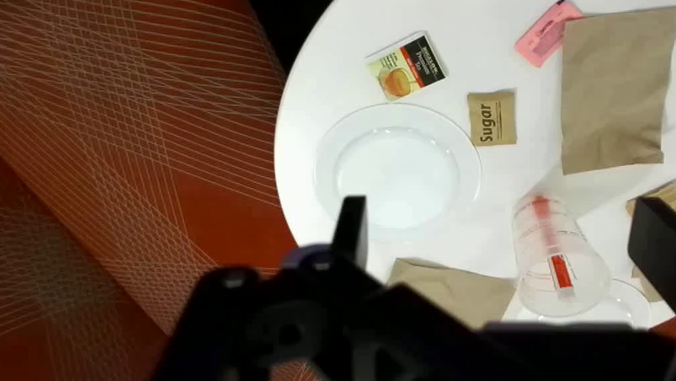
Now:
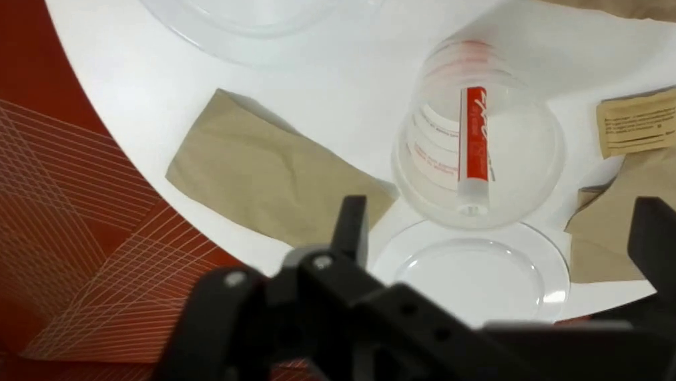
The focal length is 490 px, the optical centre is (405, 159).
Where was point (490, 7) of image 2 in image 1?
[541, 177]
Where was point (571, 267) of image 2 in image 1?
[645, 293]
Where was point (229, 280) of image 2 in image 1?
on the gripper
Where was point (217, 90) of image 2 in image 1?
[396, 259]
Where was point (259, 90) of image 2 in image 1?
[420, 252]
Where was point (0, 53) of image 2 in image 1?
[219, 237]
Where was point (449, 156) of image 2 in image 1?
[544, 266]
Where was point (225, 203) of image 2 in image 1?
hidden
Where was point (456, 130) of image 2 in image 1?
[542, 244]
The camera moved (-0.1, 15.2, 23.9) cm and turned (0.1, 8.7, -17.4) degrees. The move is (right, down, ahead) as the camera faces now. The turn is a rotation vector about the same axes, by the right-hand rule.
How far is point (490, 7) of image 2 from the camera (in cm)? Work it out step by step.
Same point in image 1: (541, 177)
Lens distortion: small
Without the rotation = (541, 177) rotated by (-0.1, -8.7, 17.4) degrees = (453, 205)
Parallax in y = 205 - 7 = 198 px
Pixels from centre = 205 - 159 = 46 px
Depth = (focal length * move down - pixels from centre * move ahead) / parallax = (490 * 15.2 - 46 * 23.9) / 198 = (7448 - 1099.4) / 198 = 6348.6 / 198 = 32.1 cm
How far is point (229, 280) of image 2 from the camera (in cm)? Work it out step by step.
Same point in image 1: it moves with the camera, so can't triangulate
Estimated depth ≈ 10.6 cm
